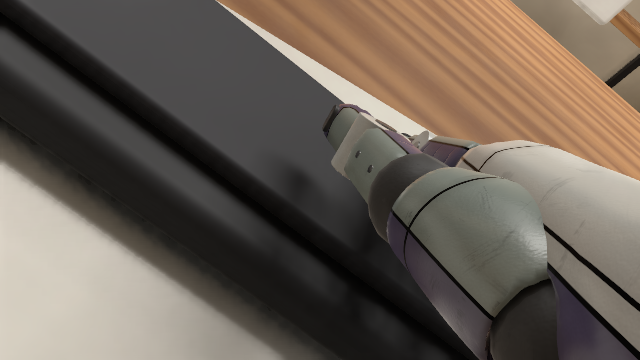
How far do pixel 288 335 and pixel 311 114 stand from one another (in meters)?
0.084

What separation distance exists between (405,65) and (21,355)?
12.66 inches

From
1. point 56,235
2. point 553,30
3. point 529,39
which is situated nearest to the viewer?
point 56,235

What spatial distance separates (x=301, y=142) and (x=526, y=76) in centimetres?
47.6

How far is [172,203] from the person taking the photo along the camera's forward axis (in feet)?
0.492

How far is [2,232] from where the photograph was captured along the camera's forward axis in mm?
132

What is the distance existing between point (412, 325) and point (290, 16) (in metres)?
0.215

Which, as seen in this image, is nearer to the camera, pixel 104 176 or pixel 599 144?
pixel 104 176

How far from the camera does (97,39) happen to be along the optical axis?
0.159 m

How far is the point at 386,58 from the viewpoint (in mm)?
372

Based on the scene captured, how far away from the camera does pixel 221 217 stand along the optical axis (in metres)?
0.154

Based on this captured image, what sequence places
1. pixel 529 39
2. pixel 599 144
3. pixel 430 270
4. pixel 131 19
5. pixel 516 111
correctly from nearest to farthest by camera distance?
pixel 430 270 → pixel 131 19 → pixel 516 111 → pixel 599 144 → pixel 529 39

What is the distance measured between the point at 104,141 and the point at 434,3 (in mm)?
477

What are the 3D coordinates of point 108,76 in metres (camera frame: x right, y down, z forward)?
(-0.062, -0.030, 0.154)

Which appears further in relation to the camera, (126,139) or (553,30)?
(553,30)

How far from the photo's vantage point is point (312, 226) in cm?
16.4

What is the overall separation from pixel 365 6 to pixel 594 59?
14.346 feet

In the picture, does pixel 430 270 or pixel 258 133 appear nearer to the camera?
pixel 430 270

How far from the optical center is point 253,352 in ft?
0.501

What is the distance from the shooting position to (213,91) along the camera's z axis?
17.6cm

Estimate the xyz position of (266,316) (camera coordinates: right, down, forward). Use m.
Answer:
(-0.017, 0.042, 0.164)

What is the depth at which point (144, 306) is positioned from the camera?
0.142 metres

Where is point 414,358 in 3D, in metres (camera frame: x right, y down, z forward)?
(0.029, 0.056, 0.164)
